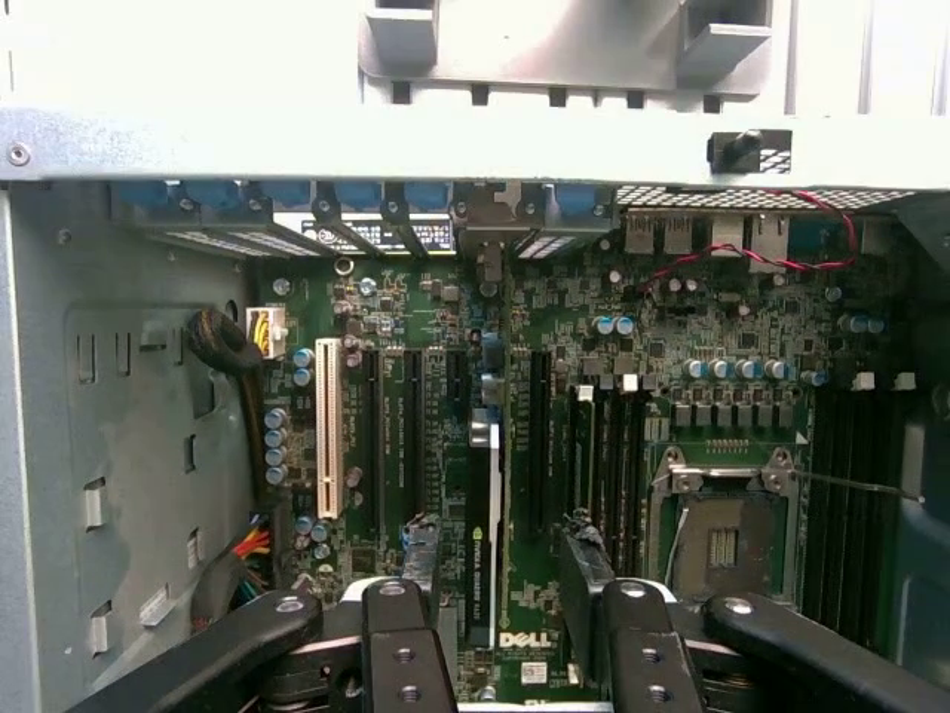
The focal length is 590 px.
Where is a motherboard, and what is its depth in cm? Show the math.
Location: (615, 386)
Edges: (268, 473), (813, 447)
Apparent span = √((813 - 268)² + (473 - 447)²) = 546 px
Actual span ≈ 27.2 cm
Depth = focal length × actual span / apparent span = 590 × 27.2 / 546 = 29.4 cm
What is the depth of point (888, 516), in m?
0.296
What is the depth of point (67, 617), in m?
0.158
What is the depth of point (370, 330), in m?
0.284
